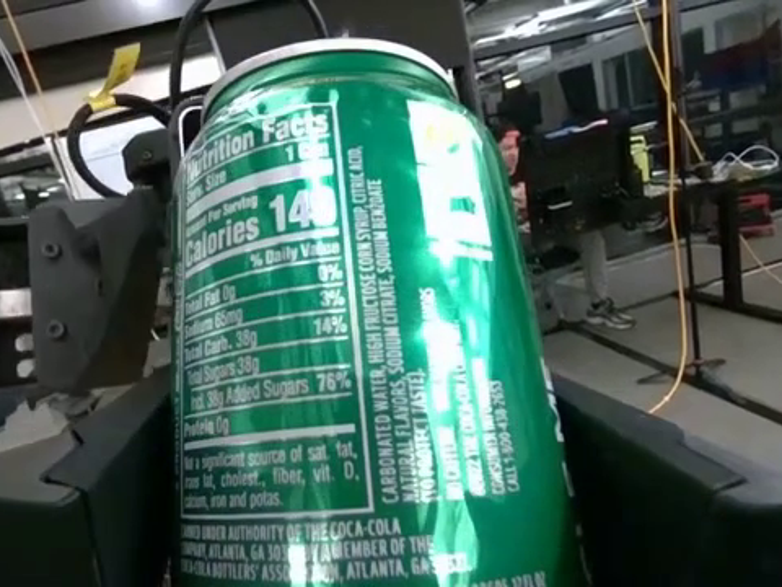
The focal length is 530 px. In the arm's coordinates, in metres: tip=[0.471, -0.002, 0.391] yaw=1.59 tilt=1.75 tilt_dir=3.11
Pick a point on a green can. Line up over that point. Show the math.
Green can: at (357, 310)
Spot straight below the gripper: (370, 381)
Offset right in the picture ≈ 0.000 m
Offset up in the picture ≈ -0.032 m (as if seen from straight overhead; perspective puts the point's pixel above the landing spot)
Picture right, in the arm's axes = (cos(yaw), sin(yaw)) = (cos(1.59), sin(1.59)) = (-0.019, 1.000)
Picture up, in the arm's axes = (-sin(yaw), cos(yaw)) = (-1.000, -0.019)
Move = offset right × picture right + offset up × picture up = 0.000 × (-0.019, 1.000) + (-0.032) × (-1.000, -0.019) = (0.032, 0.001) m
Goal = tip + move = (0.471, -0.002) + (0.032, 0.001) = (0.503, -0.001) m
Length of the move = √(0.032² + 0.001²) = 0.032 m
Lined up before the move (within 0.02 m)? 0.032 ≥ 0.02, so no
